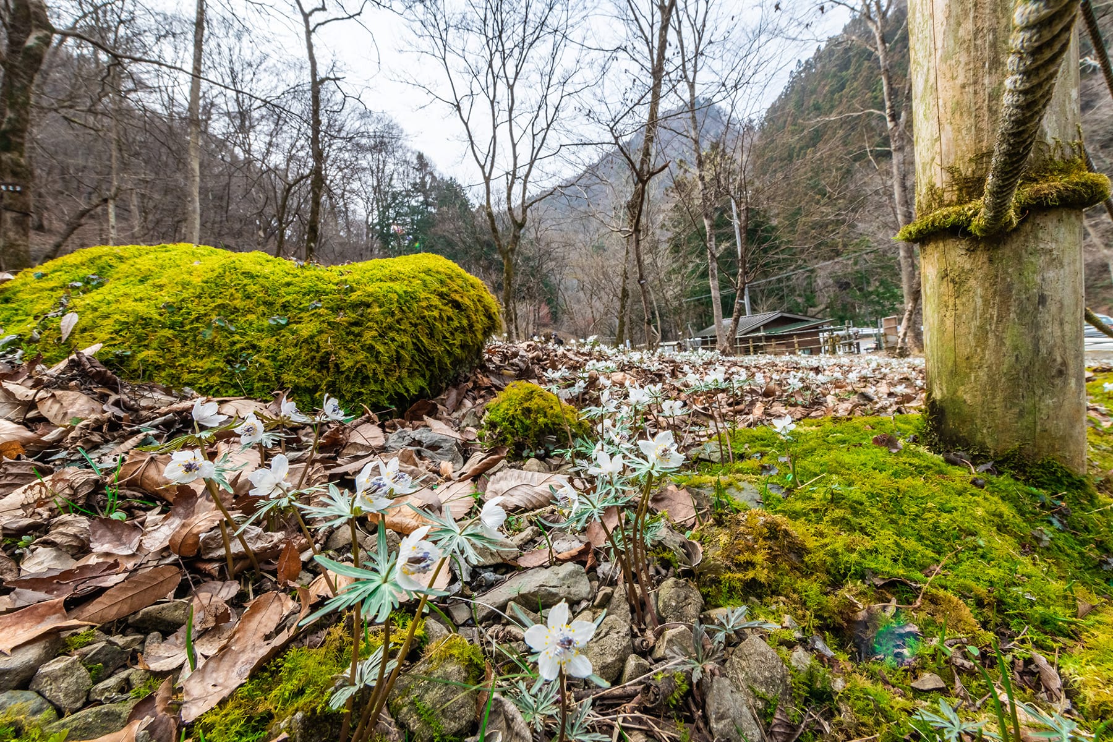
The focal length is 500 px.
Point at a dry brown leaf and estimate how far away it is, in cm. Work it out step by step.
Pixel: (238, 654)
Edge pixels: (182, 718), (289, 598)
Size in pixels = √((289 − 182)² + (718 − 598)²) = 161 px
Real size ≈ 6.2 cm
Distance = focal length × real size ÷ size in pixels = 500 × 6.2 ÷ 161 = 19.3 cm
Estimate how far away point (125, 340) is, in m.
0.42
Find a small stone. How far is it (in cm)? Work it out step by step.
Pixel: (758, 671)
Edge pixels: (738, 645), (777, 697)
Size in pixels = √((777 − 738)² + (697 − 645)²) = 65 px
Real size ≈ 2.6 cm
Distance = focal length × real size ÷ size in pixels = 500 × 2.6 ÷ 65 = 20.0 cm
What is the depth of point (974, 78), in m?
0.29
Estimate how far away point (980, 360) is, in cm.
31.1
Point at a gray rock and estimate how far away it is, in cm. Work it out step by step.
Pixel: (538, 590)
Edge pixels: (475, 604), (587, 579)
Size in pixels = √((587 − 475)² + (604 − 579)²) = 115 px
Real size ≈ 5.3 cm
Distance = focal length × real size ÷ size in pixels = 500 × 5.3 ÷ 115 = 23.0 cm
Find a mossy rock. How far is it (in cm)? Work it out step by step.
Pixel: (530, 420)
Edge pixels: (483, 417), (587, 424)
Size in pixels = √((587 − 483)² + (424 − 417)²) = 104 px
Real size ≈ 8.3 cm
Distance = focal length × real size ÷ size in pixels = 500 × 8.3 ÷ 104 = 39.9 cm
